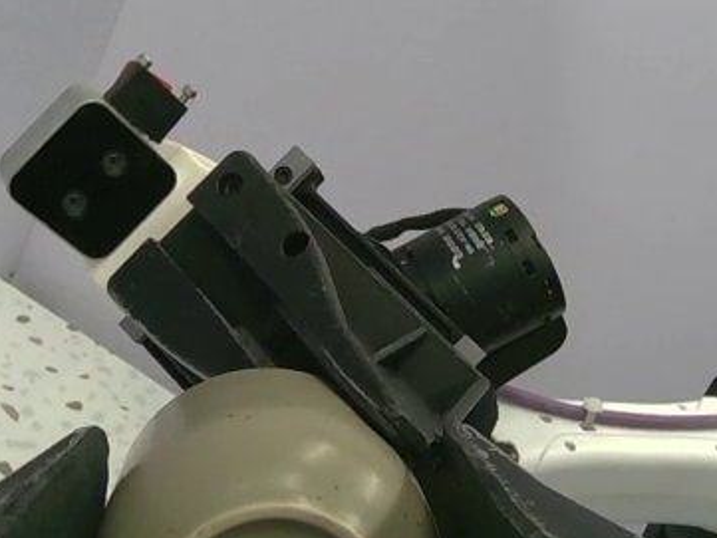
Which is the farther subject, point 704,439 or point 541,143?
point 541,143

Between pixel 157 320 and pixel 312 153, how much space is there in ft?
2.164

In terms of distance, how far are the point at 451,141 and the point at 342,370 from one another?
0.679 meters

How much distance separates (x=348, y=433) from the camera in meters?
0.129

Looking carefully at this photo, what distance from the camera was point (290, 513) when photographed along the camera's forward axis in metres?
0.113

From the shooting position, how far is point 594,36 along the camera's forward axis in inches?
29.66

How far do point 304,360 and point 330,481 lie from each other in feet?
0.196

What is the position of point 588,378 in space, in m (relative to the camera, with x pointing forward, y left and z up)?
(0.846, -0.249, -0.119)

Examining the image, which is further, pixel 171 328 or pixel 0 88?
pixel 0 88

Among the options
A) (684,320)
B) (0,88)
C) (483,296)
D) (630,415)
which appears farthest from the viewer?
(684,320)

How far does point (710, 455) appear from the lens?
39.8 cm

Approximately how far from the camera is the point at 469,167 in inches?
32.21

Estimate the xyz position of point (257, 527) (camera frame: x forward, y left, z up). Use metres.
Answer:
(0.114, 0.015, -0.039)

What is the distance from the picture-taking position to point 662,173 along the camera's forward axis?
771mm

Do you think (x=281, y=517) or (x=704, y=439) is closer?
(x=281, y=517)

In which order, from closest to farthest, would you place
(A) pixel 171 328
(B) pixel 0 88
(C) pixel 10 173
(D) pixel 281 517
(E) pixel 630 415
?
(D) pixel 281 517, (A) pixel 171 328, (C) pixel 10 173, (E) pixel 630 415, (B) pixel 0 88

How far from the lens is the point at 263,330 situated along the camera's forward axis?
19.4 centimetres

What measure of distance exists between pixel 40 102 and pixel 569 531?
0.847 m

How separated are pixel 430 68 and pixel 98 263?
60.8 centimetres

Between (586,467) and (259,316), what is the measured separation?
0.239 metres

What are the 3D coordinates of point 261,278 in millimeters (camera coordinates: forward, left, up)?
(201, 25, -3)

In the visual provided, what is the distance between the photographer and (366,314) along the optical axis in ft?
0.708

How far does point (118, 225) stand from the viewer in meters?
0.248
